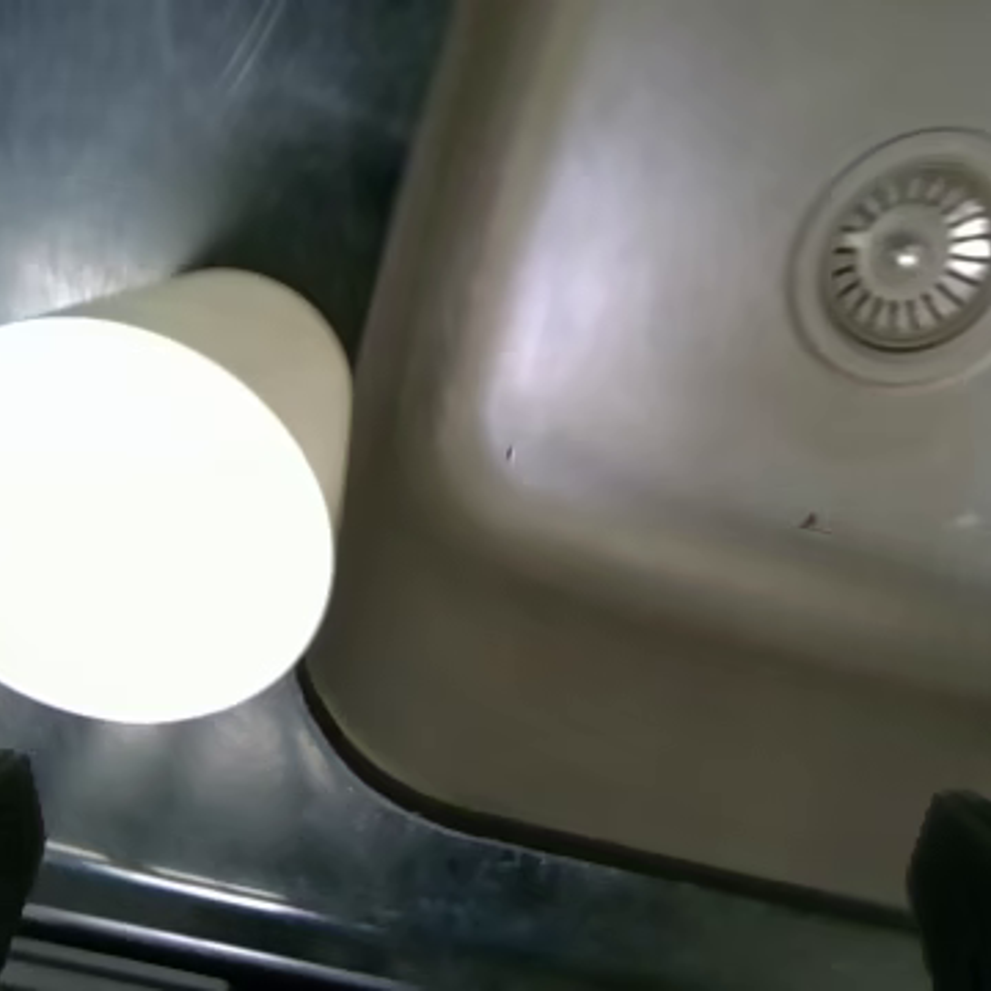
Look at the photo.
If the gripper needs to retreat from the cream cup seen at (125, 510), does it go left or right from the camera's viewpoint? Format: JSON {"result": "right"}
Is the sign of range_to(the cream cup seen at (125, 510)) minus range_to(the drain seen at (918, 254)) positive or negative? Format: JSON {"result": "negative"}
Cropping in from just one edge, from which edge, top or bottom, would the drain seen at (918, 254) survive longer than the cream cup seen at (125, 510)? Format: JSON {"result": "bottom"}
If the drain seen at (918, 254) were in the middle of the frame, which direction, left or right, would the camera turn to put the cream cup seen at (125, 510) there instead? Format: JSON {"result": "left"}
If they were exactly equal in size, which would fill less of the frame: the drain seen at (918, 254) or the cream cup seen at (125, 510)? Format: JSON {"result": "the drain"}
